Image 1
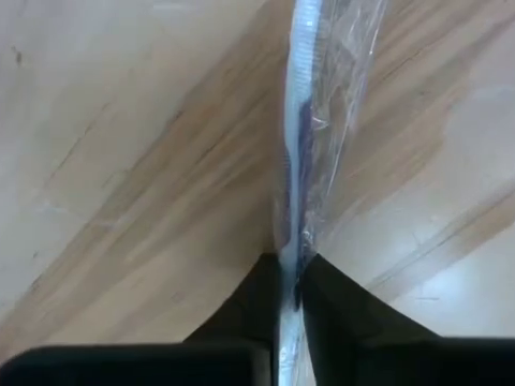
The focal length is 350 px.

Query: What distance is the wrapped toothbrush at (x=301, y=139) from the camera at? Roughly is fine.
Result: 9 cm.
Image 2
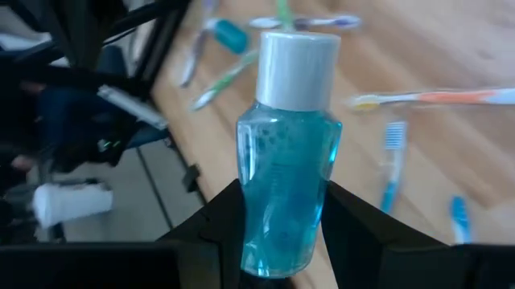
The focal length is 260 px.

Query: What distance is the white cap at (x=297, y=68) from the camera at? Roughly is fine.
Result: 7 cm.
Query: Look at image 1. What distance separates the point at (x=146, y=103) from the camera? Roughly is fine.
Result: 8 cm.
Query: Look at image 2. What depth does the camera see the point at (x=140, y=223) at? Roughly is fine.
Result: 237 cm.
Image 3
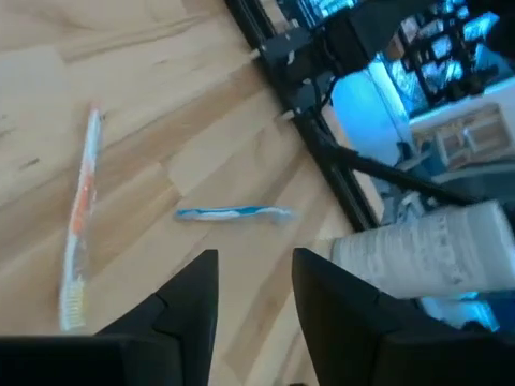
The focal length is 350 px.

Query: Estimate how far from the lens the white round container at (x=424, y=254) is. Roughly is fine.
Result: 45 cm.
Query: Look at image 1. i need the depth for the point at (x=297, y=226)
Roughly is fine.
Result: 10 cm.
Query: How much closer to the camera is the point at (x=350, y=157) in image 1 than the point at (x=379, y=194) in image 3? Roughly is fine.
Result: 69 cm.
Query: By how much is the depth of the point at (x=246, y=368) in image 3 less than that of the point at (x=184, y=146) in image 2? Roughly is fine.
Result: 19 cm.
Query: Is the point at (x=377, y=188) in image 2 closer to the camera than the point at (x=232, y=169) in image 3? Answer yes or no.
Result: Yes.
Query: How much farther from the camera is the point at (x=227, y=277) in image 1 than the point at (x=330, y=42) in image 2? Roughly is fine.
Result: 3 cm.
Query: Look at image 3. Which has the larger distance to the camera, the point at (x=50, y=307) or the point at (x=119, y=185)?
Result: The point at (x=119, y=185).
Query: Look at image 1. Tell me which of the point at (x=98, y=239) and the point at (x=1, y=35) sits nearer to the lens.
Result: The point at (x=1, y=35).
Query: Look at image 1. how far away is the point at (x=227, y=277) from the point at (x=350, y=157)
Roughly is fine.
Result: 5 cm.
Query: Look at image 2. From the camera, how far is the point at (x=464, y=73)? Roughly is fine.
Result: 24 cm.
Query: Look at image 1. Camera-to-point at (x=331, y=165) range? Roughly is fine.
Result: 9 cm.
